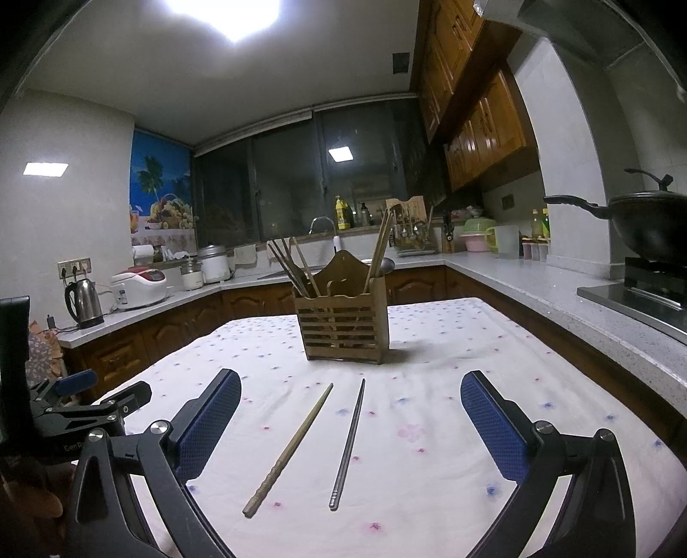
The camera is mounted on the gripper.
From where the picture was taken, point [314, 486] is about 18 cm away.
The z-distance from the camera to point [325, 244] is 202 cm.
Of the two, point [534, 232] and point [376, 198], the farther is point [376, 198].
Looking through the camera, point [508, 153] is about 85 cm away.
